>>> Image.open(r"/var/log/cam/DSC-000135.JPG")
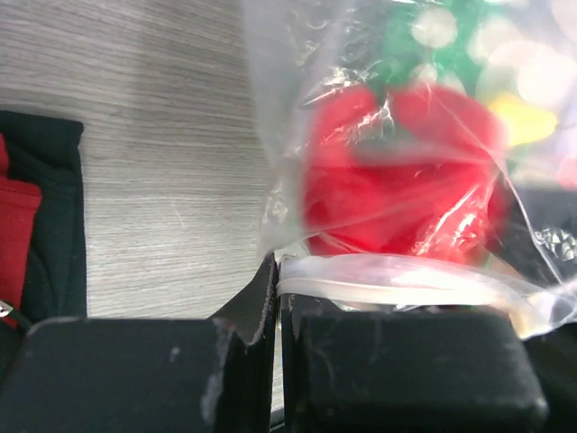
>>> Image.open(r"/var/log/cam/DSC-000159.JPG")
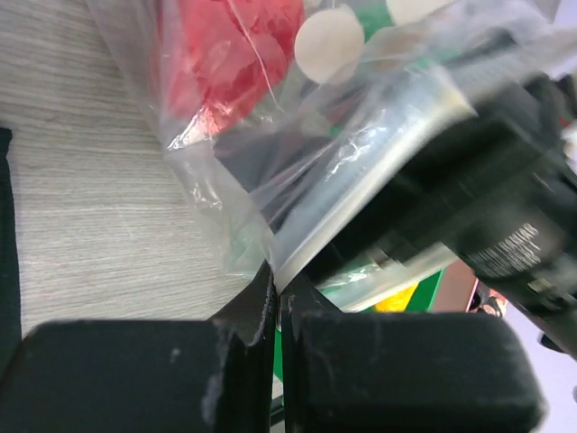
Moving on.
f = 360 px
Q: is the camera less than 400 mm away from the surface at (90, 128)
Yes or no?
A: Yes
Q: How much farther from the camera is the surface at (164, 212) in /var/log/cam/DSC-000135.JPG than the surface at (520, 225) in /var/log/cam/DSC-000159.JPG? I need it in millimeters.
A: 106
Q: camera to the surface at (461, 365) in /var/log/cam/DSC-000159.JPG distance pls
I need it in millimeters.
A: 31
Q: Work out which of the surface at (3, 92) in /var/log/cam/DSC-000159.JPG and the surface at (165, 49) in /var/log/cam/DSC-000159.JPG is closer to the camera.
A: surface at (3, 92) in /var/log/cam/DSC-000159.JPG
